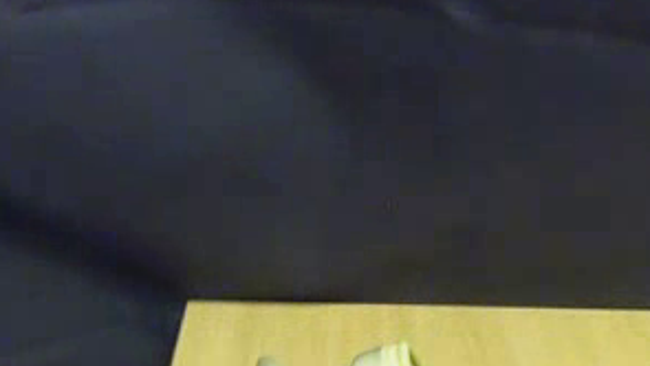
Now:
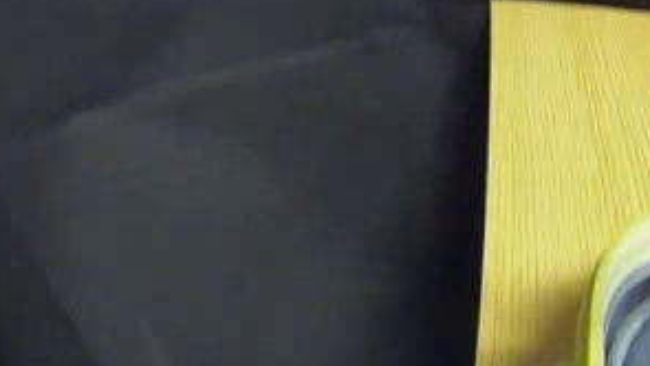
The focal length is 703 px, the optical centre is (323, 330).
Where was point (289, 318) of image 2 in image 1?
out of view
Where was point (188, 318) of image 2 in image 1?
out of view
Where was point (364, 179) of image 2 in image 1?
out of view
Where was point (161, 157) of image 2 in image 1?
out of view
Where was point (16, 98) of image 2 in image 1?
out of view
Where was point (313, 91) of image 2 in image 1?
out of view
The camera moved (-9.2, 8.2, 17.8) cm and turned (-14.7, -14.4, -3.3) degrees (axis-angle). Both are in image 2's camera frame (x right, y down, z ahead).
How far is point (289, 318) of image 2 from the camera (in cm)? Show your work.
Same point in image 1: out of view, so can't triangulate
Depth by eye ≈ 66.4 cm
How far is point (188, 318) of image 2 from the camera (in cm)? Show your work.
Same point in image 1: out of view, so can't triangulate
Depth by eye ≈ 63.7 cm
